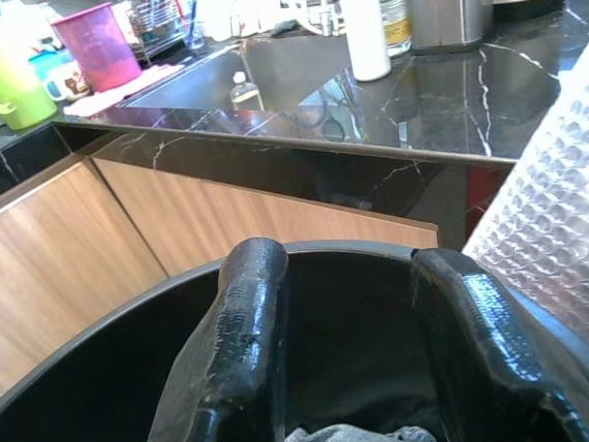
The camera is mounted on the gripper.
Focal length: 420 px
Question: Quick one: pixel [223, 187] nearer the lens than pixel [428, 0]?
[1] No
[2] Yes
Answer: 1

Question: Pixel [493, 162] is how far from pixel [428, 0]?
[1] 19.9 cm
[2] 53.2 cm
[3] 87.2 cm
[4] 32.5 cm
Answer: 4

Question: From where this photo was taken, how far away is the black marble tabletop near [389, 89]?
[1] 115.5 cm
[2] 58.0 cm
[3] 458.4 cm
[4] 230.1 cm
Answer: 2

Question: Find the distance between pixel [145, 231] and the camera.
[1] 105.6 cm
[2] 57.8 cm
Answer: 1

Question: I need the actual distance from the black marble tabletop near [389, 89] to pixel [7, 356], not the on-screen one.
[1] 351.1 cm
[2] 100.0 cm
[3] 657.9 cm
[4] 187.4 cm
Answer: 2

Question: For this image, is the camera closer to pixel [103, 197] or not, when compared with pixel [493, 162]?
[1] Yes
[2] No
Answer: 2

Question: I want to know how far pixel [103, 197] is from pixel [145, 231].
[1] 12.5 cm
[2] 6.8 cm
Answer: 1

